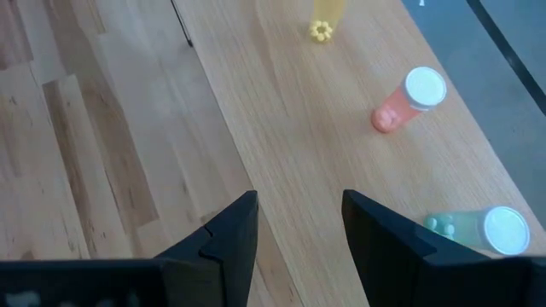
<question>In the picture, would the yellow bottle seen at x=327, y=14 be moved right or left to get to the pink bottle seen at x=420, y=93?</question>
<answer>right</answer>
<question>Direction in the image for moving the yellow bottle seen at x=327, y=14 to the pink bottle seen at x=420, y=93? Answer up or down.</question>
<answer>down</answer>
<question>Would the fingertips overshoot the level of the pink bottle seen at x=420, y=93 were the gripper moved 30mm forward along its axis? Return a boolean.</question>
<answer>false</answer>
